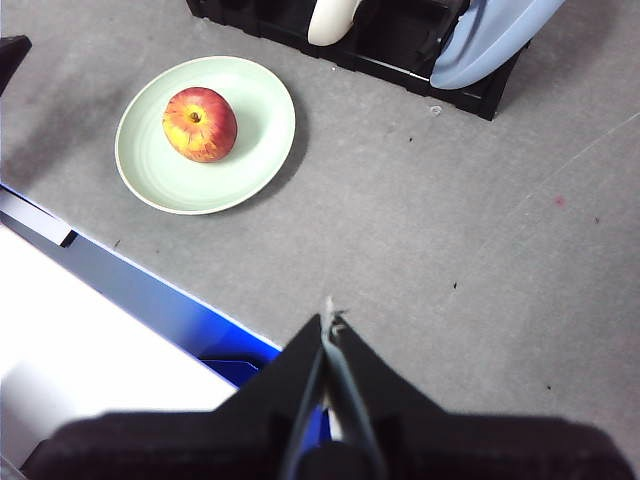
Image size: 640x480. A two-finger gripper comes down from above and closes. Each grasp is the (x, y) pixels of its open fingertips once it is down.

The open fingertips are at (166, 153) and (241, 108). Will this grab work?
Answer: Yes

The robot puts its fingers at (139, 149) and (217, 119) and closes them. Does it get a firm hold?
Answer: No

